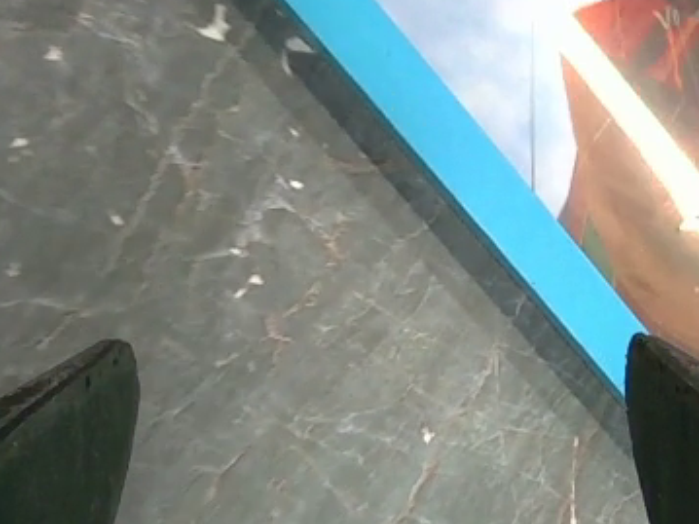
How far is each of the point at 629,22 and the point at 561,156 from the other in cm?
5.0

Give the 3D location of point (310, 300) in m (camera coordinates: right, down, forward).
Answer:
(-0.011, 0.012, 0.258)

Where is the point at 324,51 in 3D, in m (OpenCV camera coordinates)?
(-0.007, -0.065, 0.260)

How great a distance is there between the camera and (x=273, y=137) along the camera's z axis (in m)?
0.26

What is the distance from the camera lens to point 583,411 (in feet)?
0.95

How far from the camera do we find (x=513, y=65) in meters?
0.27

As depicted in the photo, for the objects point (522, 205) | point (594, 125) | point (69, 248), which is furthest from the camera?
point (594, 125)

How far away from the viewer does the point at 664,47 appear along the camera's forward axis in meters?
0.28

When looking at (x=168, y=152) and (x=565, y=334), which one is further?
(x=565, y=334)

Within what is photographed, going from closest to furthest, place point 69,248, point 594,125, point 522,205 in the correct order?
1. point 69,248
2. point 522,205
3. point 594,125

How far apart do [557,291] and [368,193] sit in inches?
2.63

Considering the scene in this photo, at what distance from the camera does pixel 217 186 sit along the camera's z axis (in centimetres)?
25.0

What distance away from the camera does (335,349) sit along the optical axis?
0.26 m

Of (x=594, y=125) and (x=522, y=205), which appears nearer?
(x=522, y=205)

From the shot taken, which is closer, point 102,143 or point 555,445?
point 102,143

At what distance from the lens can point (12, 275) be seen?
0.23 m

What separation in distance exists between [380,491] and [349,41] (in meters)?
0.14

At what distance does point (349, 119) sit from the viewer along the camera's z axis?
10.37 inches

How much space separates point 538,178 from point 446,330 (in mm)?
58

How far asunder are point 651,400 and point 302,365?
0.14 m

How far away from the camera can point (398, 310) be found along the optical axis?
267 millimetres

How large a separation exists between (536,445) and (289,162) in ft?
0.41

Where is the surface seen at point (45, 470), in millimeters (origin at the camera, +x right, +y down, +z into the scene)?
(-39, 27, 110)
